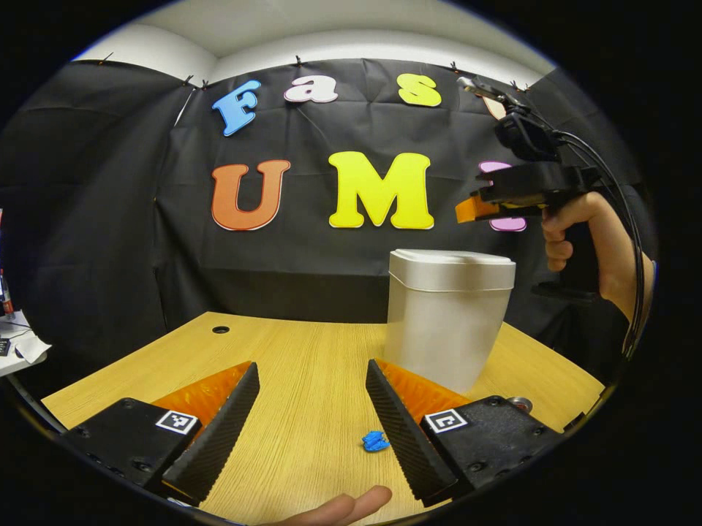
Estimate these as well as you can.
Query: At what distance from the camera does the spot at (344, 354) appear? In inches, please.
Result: 19.4 inches
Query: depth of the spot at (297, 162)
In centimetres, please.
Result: 68.8 centimetres
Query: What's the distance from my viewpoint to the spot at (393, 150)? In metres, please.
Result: 0.694 metres
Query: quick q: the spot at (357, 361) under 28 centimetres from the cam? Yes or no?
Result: no
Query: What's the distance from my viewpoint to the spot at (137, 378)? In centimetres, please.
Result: 24.8 centimetres
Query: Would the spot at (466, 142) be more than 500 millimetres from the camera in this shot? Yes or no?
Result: yes
